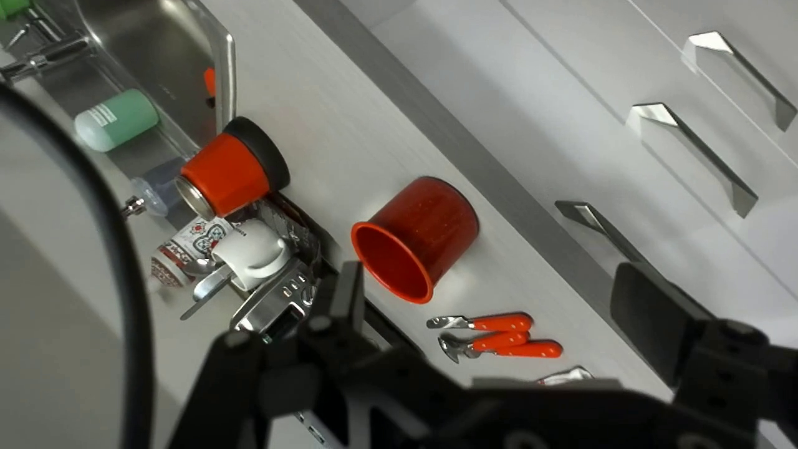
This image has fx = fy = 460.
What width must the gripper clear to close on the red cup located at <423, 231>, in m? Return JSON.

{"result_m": 0.08}

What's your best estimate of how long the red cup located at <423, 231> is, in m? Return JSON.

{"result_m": 0.12}

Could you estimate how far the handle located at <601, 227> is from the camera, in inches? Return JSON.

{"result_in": 17}

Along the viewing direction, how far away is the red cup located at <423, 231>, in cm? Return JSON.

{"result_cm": 38}

